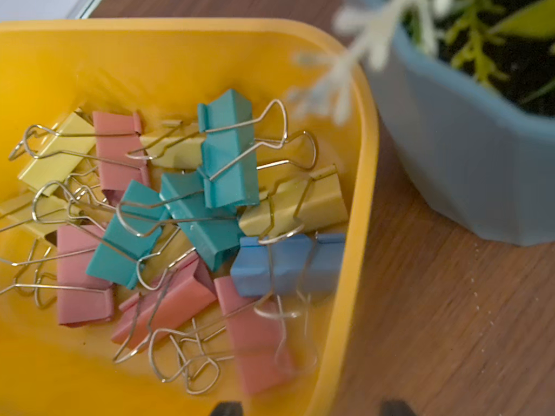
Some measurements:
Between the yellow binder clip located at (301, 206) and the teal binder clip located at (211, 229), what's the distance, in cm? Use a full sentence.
The distance from the yellow binder clip located at (301, 206) to the teal binder clip located at (211, 229) is 4.4 cm.
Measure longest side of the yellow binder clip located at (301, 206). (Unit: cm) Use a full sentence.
The real-world length of the yellow binder clip located at (301, 206) comes to approximately 4.9 cm.
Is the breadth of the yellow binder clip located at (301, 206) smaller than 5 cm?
Yes
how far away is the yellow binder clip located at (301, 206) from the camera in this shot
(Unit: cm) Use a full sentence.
The yellow binder clip located at (301, 206) sits 16.6 cm from the camera.
